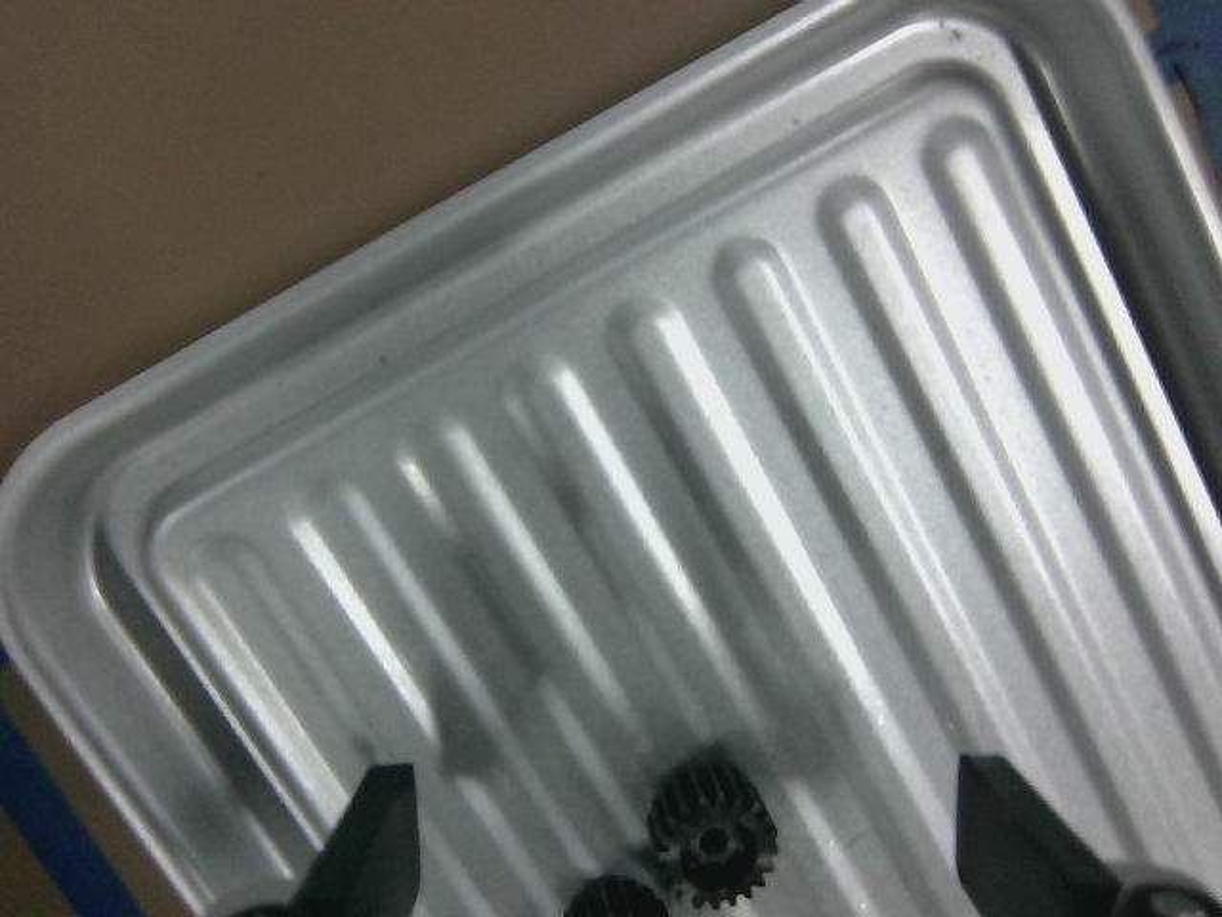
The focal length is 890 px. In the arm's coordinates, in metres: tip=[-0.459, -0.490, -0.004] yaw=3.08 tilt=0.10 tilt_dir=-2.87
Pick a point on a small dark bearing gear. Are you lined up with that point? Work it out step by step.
Small dark bearing gear: at (713, 837)
Spot straight below the gripper: (680, 780)
Offset right in the picture: about 0.006 m
Offset up in the picture: about -0.010 m
Picture right, in the arm's axes = (cos(yaw), sin(yaw)) = (cos(3.08), sin(3.08)) = (-0.998, 0.062)
Picture up, in the arm's axes = (-sin(yaw), cos(yaw)) = (-0.062, -0.998)
Move = offset right * picture right + offset up * picture up = 0.006 * (-0.998, 0.062) + (-0.010) * (-0.062, -0.998) = (-0.005, 0.010) m
New position = tip + move = (-0.459, -0.490) + (-0.005, 0.010) = (-0.464, -0.480) m
Length of the move = sqrt((-0.005)^2 + 0.010^2) = 0.011 m
Lined up (within 0.02 m)? 0.011 < 0.02, so yes
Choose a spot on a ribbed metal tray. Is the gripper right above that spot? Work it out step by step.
Ribbed metal tray: at (382, 289)
Spot straight below the gripper: (680, 780)
Offset right in the picture: about -0.048 m
Offset up in the picture: about 0.087 m
Picture right, in the arm's axes = (cos(yaw), sin(yaw)) = (cos(3.08), sin(3.08)) = (-0.998, 0.062)
Picture up, in the arm's axes = (-sin(yaw), cos(yaw)) = (-0.062, -0.998)
Move = offset right * picture right + offset up * picture up = -0.048 * (-0.998, 0.062) + 0.087 * (-0.062, -0.998) = (0.043, -0.090) m
New position = tip + move = (-0.459, -0.490) + (0.043, -0.090) = (-0.416, -0.580) m
Length of the move = sqrt(0.043^2 + (-0.090)^2) = 0.100 m
Lined up (within 0.02 m)? 0.100 >= 0.02, so no
